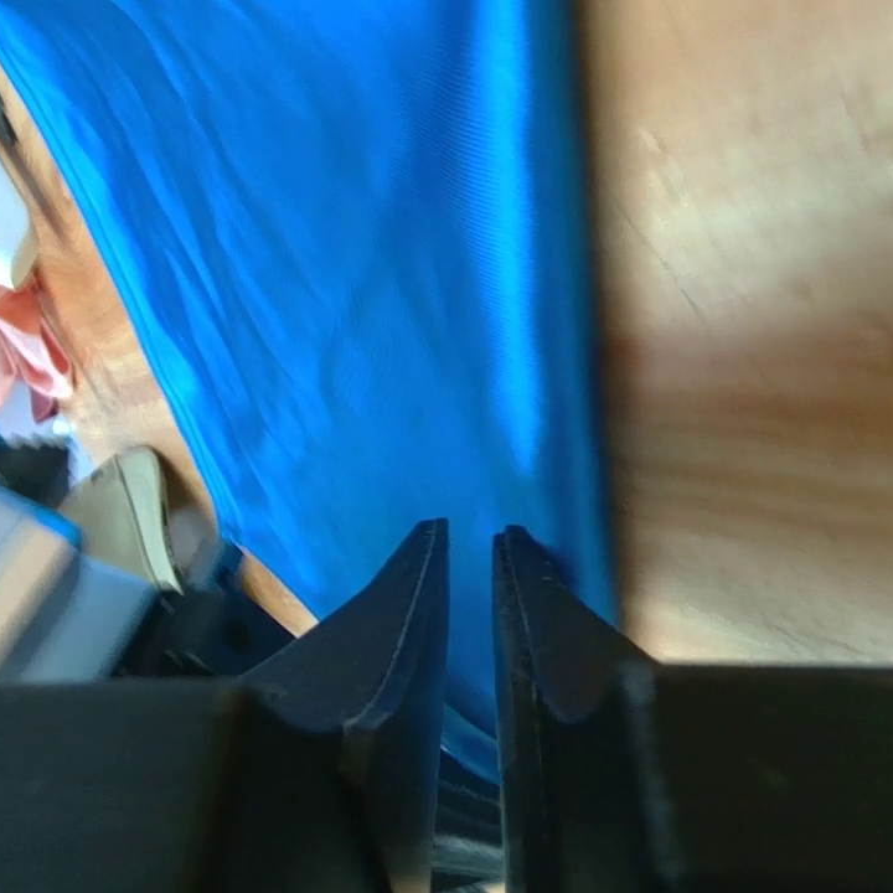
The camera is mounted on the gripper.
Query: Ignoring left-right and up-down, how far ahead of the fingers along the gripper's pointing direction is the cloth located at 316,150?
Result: 0.055 m
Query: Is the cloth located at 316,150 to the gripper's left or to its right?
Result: left
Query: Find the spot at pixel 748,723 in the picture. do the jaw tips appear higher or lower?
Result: higher
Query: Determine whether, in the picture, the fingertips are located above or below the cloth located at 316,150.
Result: below
